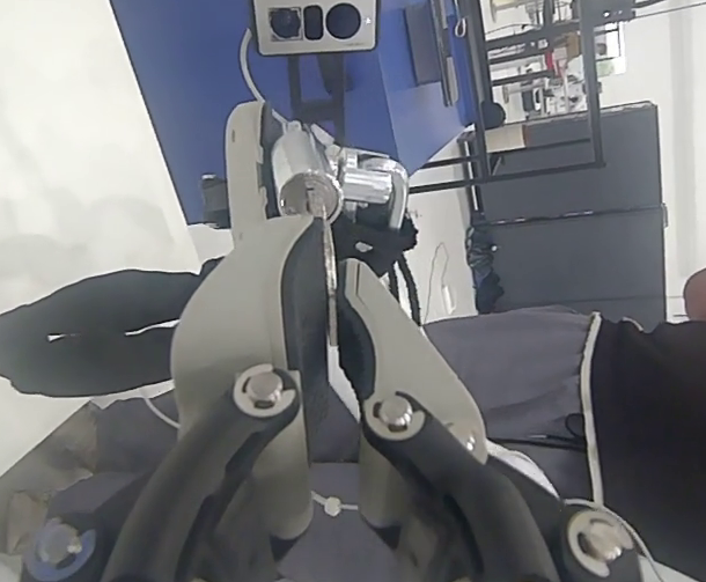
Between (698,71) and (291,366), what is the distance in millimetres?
6824

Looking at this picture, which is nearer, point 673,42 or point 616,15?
point 616,15

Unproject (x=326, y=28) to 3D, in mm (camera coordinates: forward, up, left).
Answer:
(274, 133, 13)

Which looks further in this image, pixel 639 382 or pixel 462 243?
pixel 462 243

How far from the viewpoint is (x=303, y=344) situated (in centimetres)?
11.4

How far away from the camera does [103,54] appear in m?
0.481

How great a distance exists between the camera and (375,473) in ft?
0.311

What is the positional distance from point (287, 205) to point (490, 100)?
6.185 feet

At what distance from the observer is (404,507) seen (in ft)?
0.297

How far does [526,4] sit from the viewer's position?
5.070m

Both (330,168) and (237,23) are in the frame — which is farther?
(237,23)

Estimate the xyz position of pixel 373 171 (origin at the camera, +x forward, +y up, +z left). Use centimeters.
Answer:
(17.6, 3.8, -0.6)

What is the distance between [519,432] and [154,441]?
27.39 inches

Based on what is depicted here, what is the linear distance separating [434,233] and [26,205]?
3.949m

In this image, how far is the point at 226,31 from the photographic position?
0.655 meters

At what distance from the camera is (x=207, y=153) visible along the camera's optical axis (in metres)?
0.722

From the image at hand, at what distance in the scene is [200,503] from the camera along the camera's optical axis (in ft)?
0.251
